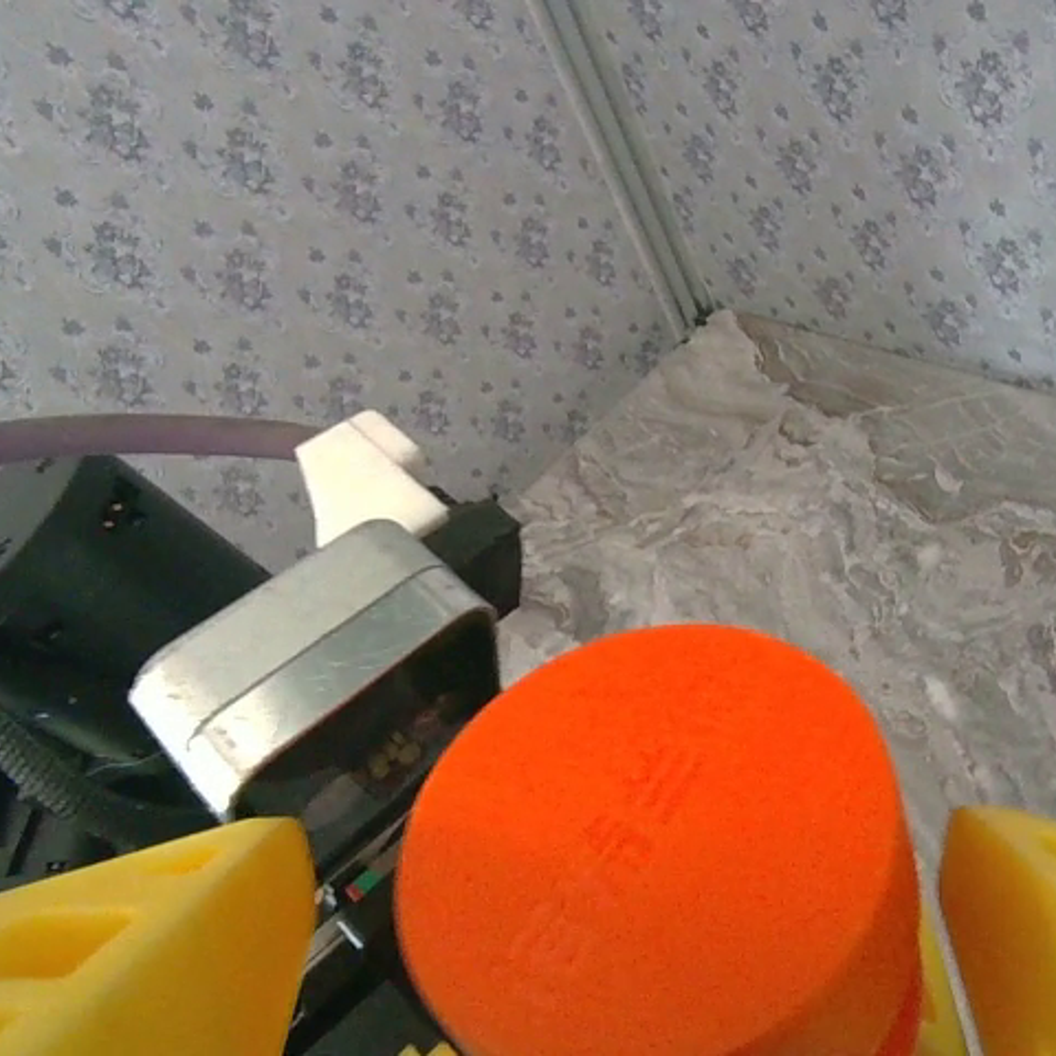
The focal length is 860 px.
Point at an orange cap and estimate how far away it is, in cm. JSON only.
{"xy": [654, 859], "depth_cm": 7.6}
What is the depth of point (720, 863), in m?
0.075
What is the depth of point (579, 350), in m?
0.890
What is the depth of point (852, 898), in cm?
7.1
